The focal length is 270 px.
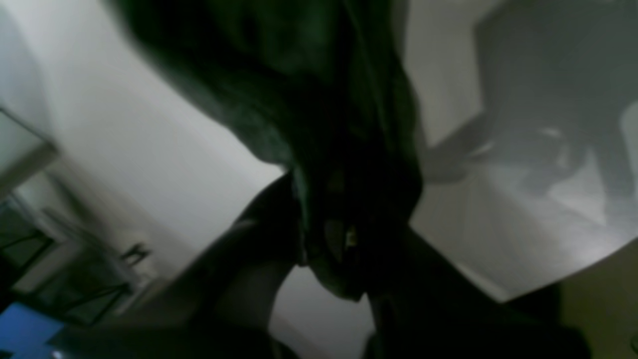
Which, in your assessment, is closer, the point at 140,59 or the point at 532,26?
the point at 532,26

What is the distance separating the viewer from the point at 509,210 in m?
0.115

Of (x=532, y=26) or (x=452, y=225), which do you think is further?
(x=452, y=225)

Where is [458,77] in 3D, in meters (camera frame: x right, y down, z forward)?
(0.046, -0.036, 0.093)

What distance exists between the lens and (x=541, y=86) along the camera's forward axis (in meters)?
0.084

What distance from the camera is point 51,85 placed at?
22.4 centimetres

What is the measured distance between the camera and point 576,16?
72 mm

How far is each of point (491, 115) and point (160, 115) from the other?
0.627 feet

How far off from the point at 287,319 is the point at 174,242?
0.657 ft

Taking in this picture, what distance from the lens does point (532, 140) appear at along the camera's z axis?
94 millimetres

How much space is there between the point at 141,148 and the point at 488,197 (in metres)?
0.257

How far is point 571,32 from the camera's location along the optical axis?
0.242 ft

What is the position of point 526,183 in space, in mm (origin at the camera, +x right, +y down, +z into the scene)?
(79, 0, 105)

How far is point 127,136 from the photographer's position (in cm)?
22.6

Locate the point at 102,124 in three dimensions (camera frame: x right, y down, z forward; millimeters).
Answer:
(-191, -50, 232)

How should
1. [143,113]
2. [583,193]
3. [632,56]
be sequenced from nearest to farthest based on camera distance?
[632,56]
[583,193]
[143,113]

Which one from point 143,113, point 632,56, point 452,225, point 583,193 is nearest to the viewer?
point 632,56

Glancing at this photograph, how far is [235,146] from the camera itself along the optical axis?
0.166m

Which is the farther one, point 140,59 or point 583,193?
point 140,59

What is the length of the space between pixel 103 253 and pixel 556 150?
84.8 cm

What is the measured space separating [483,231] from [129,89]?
227 millimetres

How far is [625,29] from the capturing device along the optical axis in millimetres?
69

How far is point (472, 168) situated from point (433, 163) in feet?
0.049
